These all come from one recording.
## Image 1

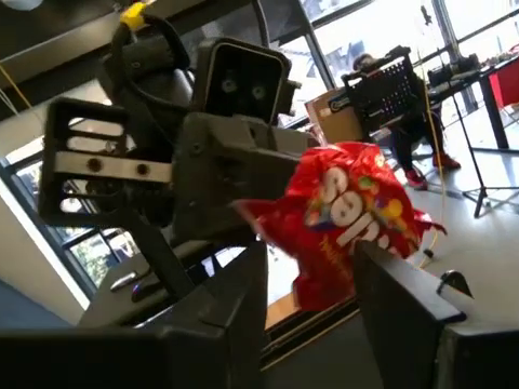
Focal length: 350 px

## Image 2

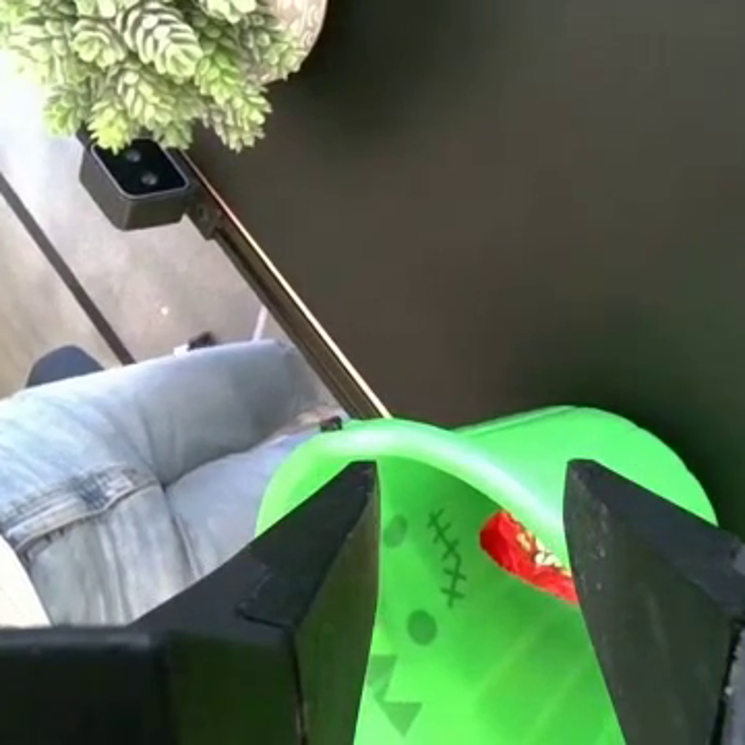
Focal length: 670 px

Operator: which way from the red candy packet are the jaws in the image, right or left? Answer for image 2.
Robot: left
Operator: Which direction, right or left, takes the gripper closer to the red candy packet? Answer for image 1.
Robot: right
